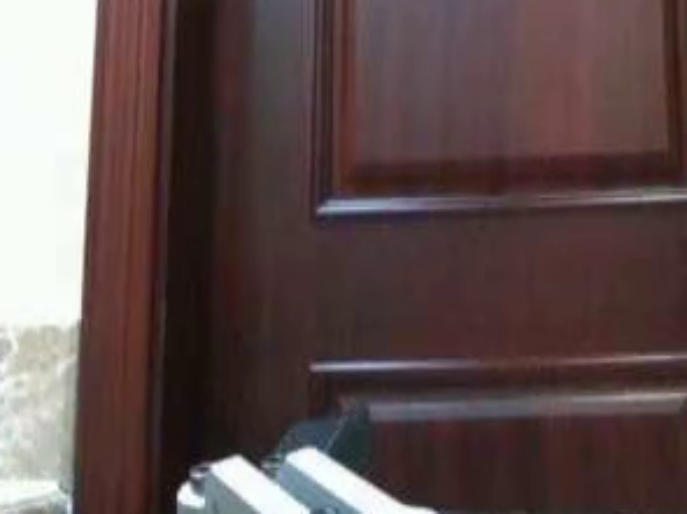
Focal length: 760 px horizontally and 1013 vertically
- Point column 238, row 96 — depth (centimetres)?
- 91.5 centimetres
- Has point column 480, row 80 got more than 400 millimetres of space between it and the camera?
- yes
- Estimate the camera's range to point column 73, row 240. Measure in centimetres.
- 85.1 centimetres
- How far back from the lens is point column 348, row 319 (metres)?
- 0.862 metres
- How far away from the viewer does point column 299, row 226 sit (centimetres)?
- 88.5 centimetres
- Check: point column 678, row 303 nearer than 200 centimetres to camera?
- yes
